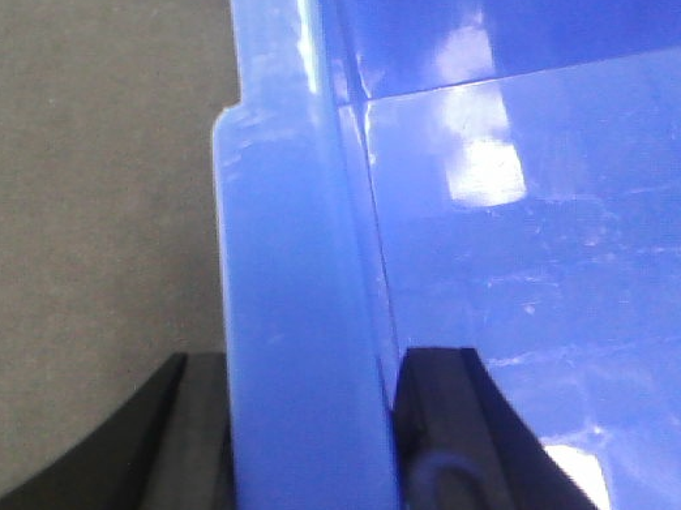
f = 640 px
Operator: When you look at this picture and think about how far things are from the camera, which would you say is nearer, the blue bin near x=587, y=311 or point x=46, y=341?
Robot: blue bin near x=587, y=311
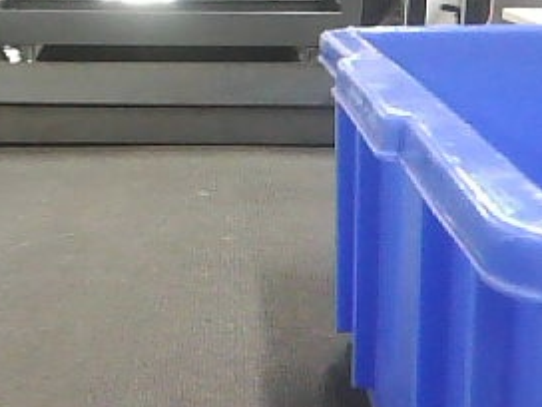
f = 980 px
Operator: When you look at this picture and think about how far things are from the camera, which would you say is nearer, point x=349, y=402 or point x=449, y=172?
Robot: point x=449, y=172
